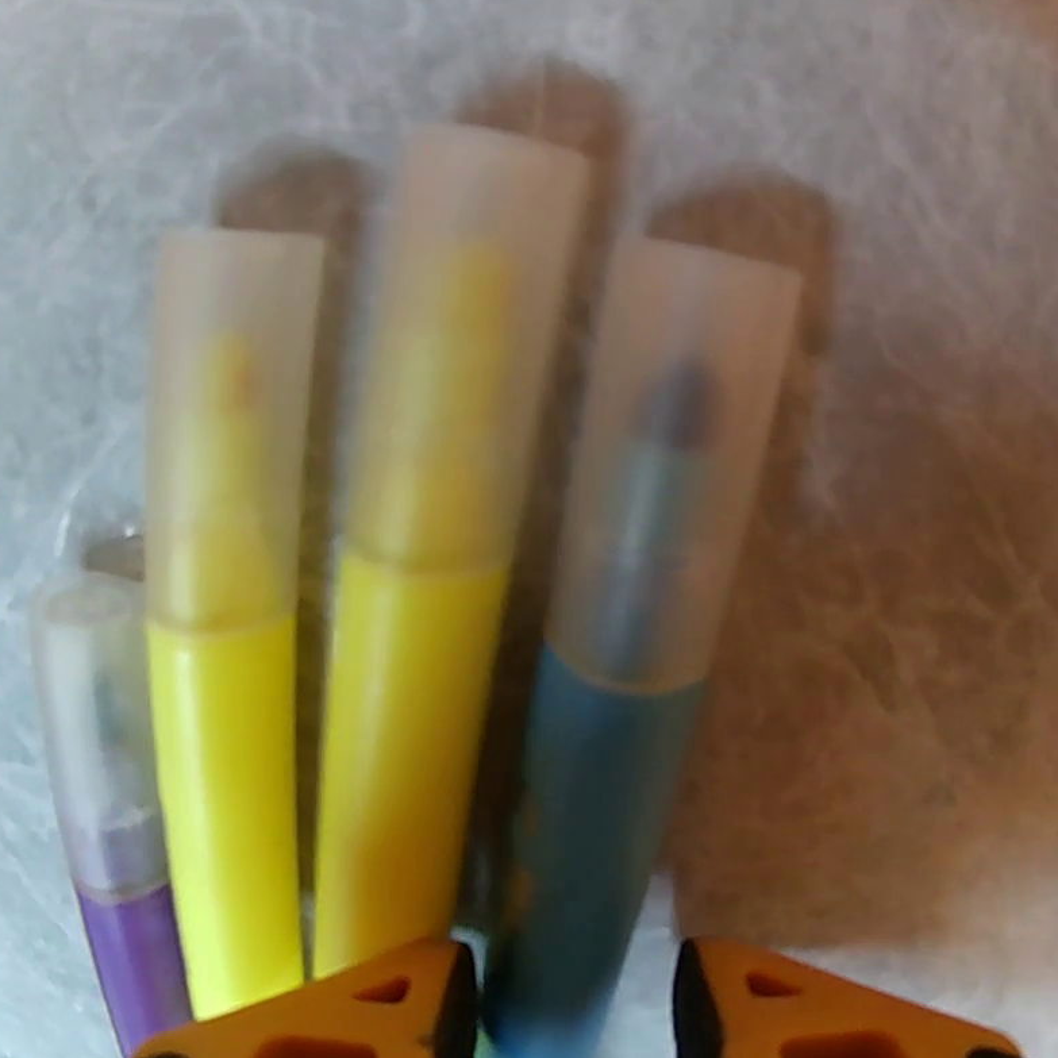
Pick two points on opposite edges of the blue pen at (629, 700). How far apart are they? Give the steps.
Physical size ~ 1.4 cm
Edge pixels: (537, 682), (696, 714)
Size in the image = sqrt((696 - 537)**2 + (714 - 682)**2) = 162 px
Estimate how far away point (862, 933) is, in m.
0.094
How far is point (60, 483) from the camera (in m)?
0.090
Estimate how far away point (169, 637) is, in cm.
7.8
